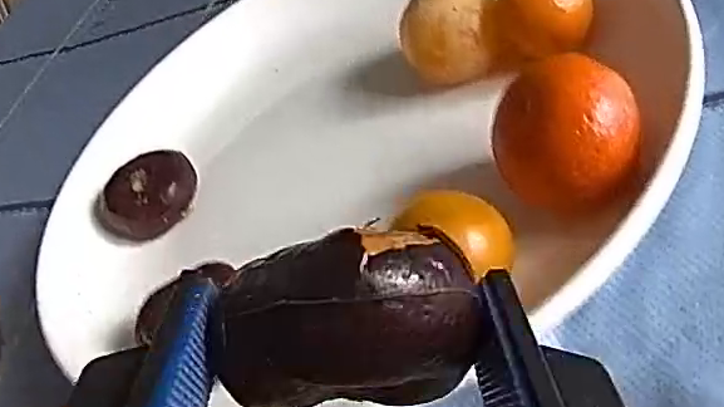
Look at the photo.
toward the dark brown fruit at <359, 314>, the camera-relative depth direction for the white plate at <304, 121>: closer
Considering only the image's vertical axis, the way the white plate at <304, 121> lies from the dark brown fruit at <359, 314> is up.
